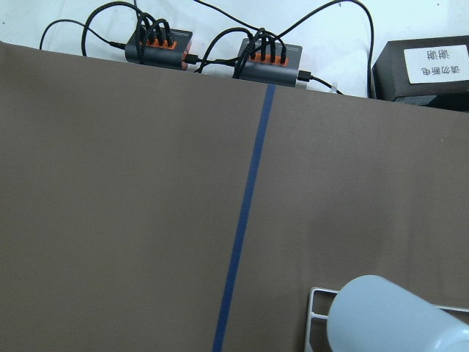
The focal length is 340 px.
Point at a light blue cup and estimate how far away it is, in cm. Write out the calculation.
Pixel: (375, 315)
Edge pixels: (329, 313), (447, 313)
Apparent size = 447 - 329 = 118 px
Real size ~ 8.0 cm
Depth = focal length * real size / apparent size = 340 * 8.0 / 118 = 23.1 cm
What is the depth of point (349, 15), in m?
0.54
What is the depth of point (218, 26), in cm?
55.2
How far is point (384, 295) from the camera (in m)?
0.24
